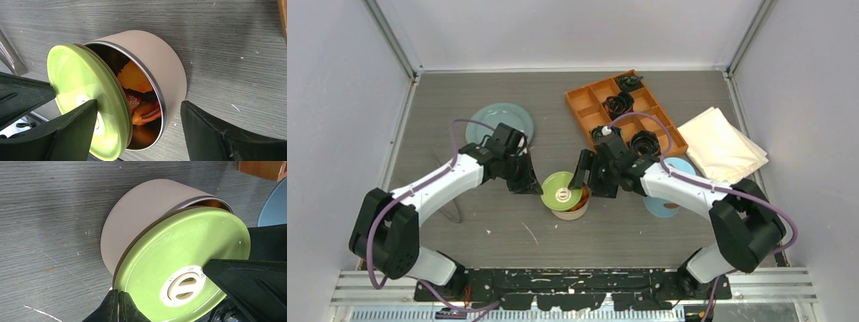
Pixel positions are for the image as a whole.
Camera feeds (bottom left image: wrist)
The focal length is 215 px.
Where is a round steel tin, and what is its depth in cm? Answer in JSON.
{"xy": [147, 209], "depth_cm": 15.9}
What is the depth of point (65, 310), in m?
0.241
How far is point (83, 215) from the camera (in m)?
0.186
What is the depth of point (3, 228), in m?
0.160
